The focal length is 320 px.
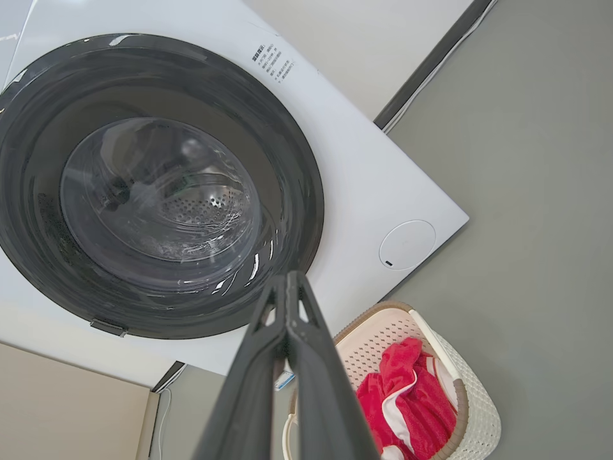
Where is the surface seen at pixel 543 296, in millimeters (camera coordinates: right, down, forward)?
(341, 97, 464)

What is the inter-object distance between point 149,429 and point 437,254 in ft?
5.45

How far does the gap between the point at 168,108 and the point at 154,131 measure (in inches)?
2.26

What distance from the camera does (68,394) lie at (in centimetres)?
134.8

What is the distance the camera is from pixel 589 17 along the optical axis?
662 millimetres

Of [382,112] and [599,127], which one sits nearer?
[599,127]

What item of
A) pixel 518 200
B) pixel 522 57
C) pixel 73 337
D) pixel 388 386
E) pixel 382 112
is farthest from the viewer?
pixel 73 337

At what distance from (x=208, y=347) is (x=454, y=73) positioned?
3.264 feet

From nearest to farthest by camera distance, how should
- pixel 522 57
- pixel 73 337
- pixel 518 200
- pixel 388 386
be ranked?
pixel 388 386 < pixel 518 200 < pixel 522 57 < pixel 73 337

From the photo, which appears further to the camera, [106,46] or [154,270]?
[154,270]

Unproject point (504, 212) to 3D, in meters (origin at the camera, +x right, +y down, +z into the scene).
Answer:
(0.354, -0.030, 0.592)

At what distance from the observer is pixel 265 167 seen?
483 millimetres

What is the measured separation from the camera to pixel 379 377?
0.54 meters

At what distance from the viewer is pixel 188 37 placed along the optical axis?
1.289 feet

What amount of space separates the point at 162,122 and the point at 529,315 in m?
0.60

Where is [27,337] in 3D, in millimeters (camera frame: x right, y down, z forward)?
(-1277, 485, 1289)

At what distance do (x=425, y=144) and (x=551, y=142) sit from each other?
0.33 meters

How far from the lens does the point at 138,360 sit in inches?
57.29

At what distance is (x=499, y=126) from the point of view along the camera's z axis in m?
0.71

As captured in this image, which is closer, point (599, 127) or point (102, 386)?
point (599, 127)

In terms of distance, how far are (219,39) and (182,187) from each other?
9.07 inches

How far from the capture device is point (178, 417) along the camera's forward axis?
50.86 inches

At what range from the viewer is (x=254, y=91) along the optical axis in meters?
0.43
